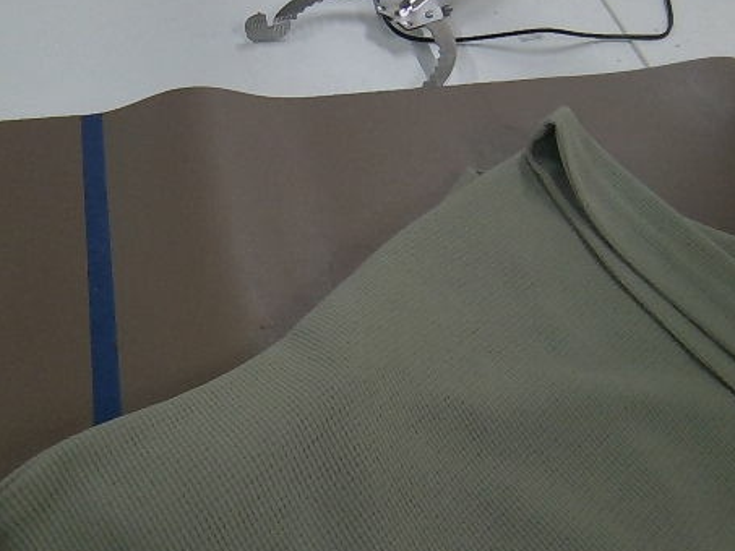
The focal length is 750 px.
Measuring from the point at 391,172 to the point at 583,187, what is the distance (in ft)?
0.285

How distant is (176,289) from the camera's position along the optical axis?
30.5 cm

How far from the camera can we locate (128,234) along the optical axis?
0.317 metres

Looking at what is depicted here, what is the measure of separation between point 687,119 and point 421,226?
17.4cm

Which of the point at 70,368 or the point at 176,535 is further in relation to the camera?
the point at 70,368

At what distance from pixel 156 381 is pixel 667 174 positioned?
0.264 meters

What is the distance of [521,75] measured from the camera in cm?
58.6

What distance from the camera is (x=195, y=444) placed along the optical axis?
0.257 metres

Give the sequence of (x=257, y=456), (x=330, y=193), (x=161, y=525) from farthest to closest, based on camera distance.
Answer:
(x=330, y=193) > (x=257, y=456) > (x=161, y=525)

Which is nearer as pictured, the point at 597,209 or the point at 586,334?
the point at 586,334

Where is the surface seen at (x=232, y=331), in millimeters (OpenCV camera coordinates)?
(-54, 22, 297)

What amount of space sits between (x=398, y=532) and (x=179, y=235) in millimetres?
153

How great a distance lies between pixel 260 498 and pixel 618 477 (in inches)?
5.16

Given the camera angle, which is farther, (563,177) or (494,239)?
(563,177)

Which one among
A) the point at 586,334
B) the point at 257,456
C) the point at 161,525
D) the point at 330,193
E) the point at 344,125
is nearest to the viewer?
the point at 161,525

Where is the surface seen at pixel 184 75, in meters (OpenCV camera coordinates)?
(-0.131, -0.143, 0.535)

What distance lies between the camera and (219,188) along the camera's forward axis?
33.8cm

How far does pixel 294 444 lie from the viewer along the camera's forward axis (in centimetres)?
27.1

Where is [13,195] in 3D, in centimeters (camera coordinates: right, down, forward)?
(-15.5, -3.5, 32.1)

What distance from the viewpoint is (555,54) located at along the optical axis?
1.991 feet

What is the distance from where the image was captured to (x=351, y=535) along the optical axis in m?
0.257

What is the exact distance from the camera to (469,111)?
393 mm

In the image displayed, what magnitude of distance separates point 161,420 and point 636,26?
544 mm
